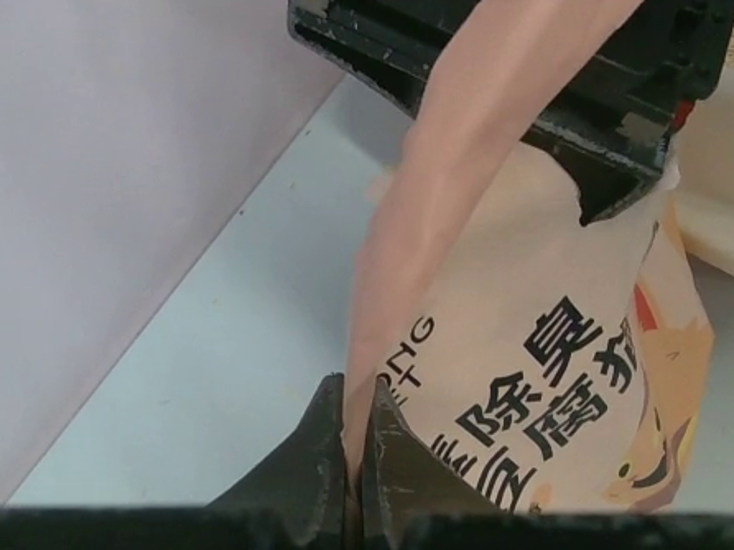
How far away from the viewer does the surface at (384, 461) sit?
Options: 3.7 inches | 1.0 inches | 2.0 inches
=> 3.7 inches
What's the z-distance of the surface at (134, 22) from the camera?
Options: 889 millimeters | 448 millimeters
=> 448 millimeters
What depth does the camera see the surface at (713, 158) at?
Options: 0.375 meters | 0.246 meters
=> 0.246 meters
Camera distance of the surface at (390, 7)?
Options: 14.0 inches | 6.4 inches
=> 6.4 inches
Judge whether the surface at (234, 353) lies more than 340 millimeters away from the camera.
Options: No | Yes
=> Yes
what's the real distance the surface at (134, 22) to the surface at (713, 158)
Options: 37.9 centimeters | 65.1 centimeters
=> 37.9 centimeters
